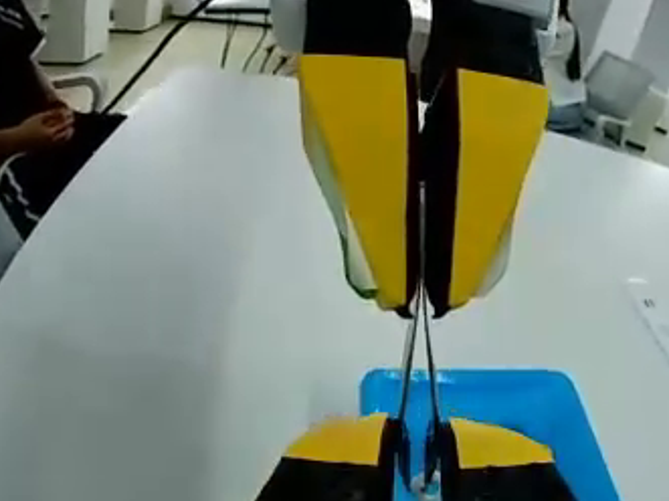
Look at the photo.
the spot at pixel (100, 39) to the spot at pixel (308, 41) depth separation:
2744 millimeters
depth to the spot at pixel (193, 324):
275 millimeters
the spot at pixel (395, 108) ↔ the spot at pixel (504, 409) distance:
212 millimeters
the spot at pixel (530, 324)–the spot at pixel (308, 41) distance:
308 millimeters
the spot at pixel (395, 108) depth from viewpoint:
81 millimeters
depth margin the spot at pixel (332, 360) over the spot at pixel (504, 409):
43 millimeters
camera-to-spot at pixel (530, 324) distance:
320 millimeters
